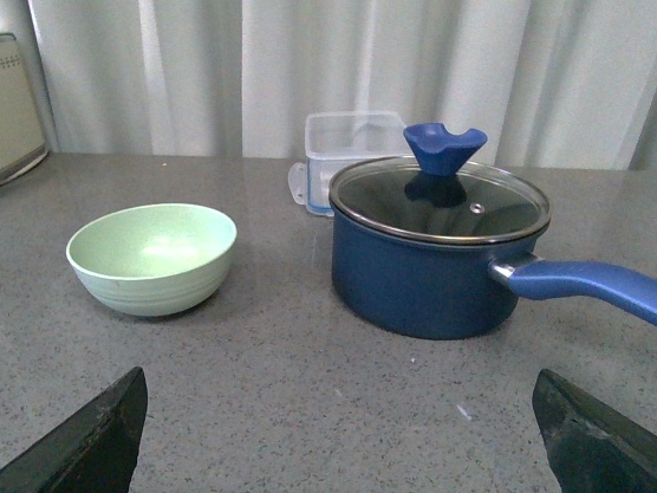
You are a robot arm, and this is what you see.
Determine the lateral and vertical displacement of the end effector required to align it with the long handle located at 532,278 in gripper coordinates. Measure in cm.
It's 14.1 centimeters right and 7.8 centimeters down.
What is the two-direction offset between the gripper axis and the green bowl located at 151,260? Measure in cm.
Move the gripper 13.8 centimeters left and 13.6 centimeters down.
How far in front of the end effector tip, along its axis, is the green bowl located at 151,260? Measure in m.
Estimated 0.306 meters.
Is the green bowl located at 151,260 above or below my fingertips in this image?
In the image, the green bowl located at 151,260 is above the fingertips.
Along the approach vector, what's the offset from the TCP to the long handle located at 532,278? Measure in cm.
Something like 17.6 centimeters.
